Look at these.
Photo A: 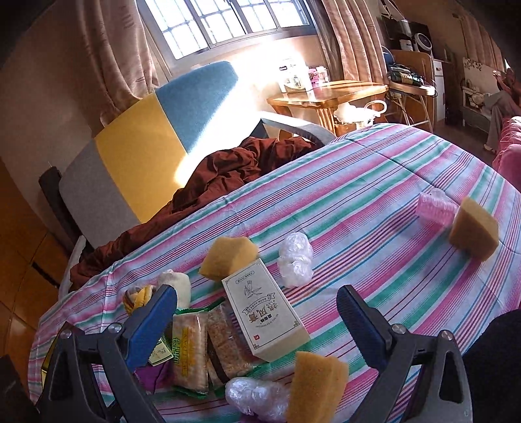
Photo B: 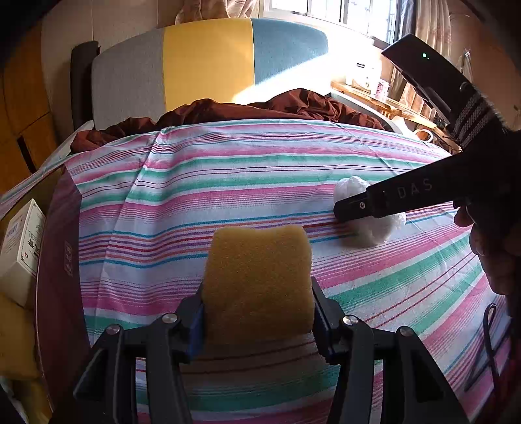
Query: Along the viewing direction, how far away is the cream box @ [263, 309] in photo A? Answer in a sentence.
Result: The cream box @ [263, 309] in photo A sits 178 mm from the camera.
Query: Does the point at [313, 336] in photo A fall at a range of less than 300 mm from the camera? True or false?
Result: true
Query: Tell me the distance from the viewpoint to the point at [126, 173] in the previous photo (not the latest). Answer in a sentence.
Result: The distance from the camera to the point at [126, 173] in the previous photo (not the latest) is 774 mm.
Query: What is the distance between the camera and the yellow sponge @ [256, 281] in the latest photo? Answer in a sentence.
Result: From where the picture was taken, the yellow sponge @ [256, 281] in the latest photo is about 92 mm away.
